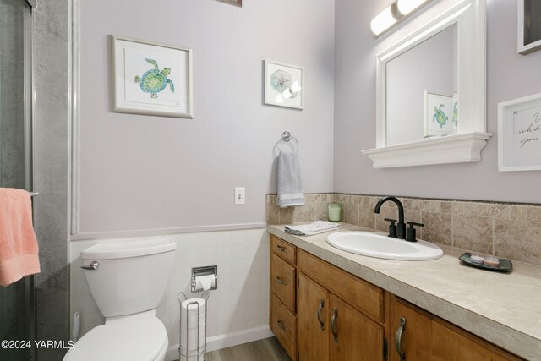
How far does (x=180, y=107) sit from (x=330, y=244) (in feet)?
4.01

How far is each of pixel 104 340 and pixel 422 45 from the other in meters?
2.07

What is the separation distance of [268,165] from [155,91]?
2.82 ft

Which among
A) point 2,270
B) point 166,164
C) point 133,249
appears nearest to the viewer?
point 2,270

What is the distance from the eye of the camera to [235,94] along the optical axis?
168cm

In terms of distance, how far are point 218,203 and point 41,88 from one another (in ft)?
3.73

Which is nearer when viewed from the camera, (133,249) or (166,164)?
(133,249)

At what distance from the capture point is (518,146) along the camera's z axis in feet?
2.92

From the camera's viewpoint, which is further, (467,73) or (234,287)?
(234,287)

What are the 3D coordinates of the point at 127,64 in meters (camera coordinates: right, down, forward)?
(-0.85, -0.69, 1.43)

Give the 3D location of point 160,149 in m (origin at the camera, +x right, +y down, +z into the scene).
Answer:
(-0.69, -0.20, 1.51)

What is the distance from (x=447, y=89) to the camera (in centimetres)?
114

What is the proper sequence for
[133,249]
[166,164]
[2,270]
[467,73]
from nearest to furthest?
[2,270], [467,73], [133,249], [166,164]

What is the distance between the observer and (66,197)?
1.31 metres

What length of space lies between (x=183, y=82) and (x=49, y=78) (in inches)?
27.0

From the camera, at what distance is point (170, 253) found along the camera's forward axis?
1.34 metres

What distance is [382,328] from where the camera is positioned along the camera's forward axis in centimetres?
80

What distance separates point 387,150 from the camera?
1388mm

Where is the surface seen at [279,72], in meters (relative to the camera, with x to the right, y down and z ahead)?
(0.07, -0.80, 1.78)

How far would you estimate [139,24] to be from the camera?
1460 millimetres

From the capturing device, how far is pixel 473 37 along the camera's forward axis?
1026 millimetres

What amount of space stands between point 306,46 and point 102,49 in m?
1.37
